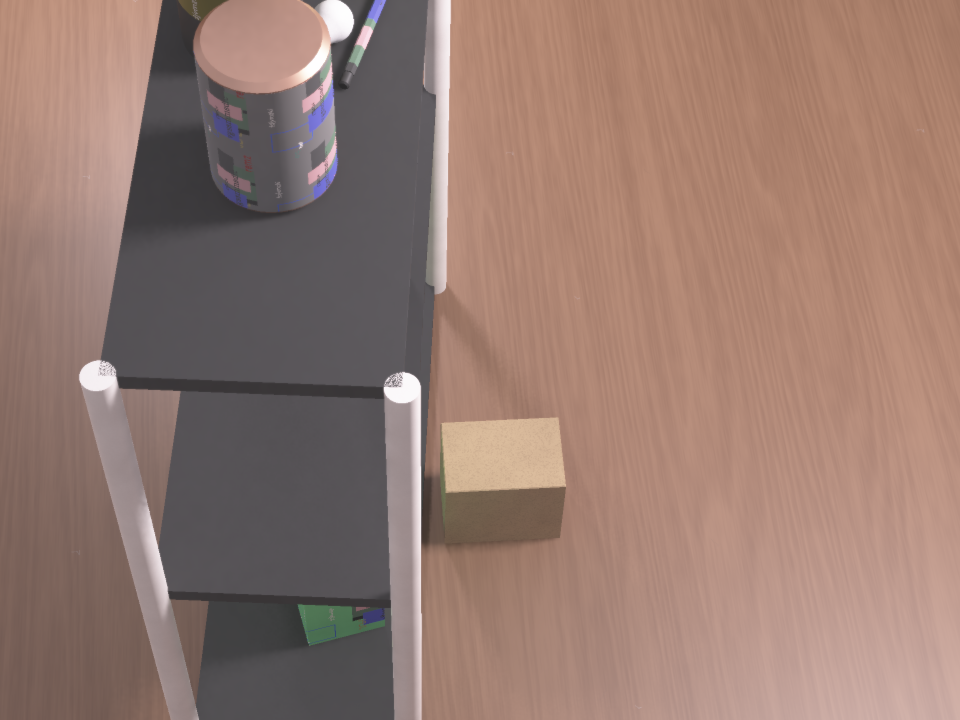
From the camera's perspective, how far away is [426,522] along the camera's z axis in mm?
1593

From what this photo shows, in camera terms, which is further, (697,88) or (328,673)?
(697,88)

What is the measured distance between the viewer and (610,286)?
1.733 m

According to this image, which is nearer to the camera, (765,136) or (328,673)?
(328,673)

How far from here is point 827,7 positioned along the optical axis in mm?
1934

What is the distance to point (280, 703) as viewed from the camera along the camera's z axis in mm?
1487

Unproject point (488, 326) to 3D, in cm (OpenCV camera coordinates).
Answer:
(0.8, -3.0, 170.5)

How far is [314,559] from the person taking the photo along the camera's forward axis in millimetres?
1273

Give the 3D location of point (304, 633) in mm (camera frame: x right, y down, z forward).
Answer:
(-138, 216, 1521)

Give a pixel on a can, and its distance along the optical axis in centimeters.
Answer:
(267, 102), 103.1 centimeters

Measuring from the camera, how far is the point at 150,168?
1.130 metres

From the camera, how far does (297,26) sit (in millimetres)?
1046

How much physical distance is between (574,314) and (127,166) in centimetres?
44.3

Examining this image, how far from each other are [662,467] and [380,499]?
15.59 inches

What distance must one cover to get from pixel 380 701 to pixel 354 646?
0.051m

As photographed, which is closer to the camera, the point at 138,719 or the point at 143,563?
the point at 143,563

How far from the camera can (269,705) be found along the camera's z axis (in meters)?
1.486

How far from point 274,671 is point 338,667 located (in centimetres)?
5.0
